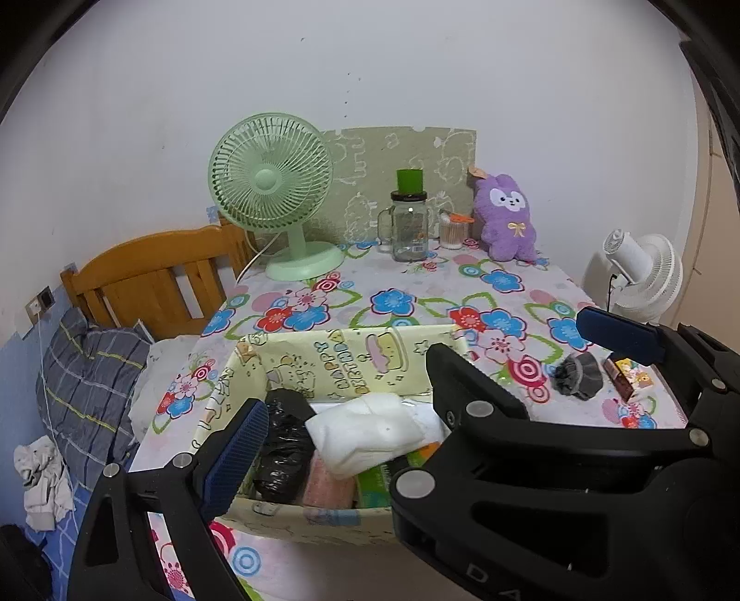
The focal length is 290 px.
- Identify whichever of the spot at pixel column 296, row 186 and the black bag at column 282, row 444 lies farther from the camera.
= spot at pixel column 296, row 186
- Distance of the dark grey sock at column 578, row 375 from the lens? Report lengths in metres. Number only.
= 0.249
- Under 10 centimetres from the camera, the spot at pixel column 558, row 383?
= Nope.
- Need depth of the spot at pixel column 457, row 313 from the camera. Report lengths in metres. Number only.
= 0.415
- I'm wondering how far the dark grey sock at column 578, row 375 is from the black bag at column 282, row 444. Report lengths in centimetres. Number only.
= 30.7
